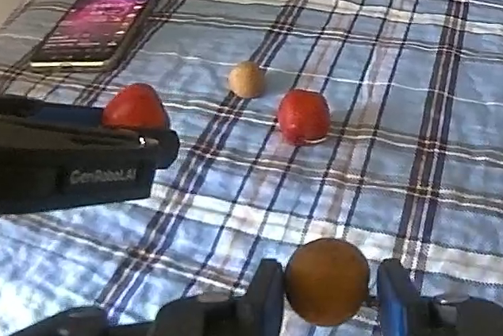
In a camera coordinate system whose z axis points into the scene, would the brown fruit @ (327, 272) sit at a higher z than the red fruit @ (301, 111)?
No
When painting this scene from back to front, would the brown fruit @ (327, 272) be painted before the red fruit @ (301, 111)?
No
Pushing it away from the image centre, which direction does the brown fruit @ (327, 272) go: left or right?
Right
